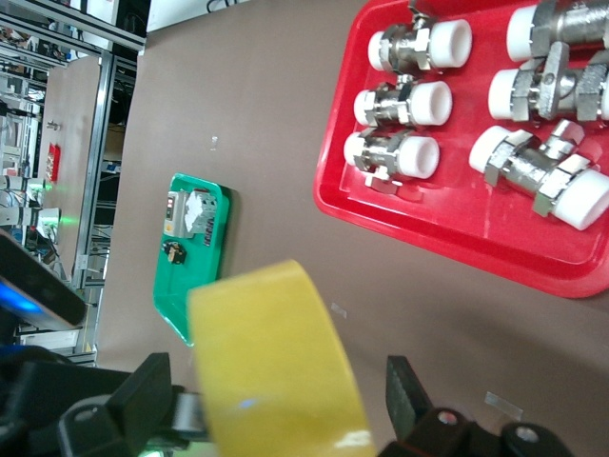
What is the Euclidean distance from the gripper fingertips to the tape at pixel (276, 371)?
The fingertips are 2.4 cm from the tape at pixel (276, 371).
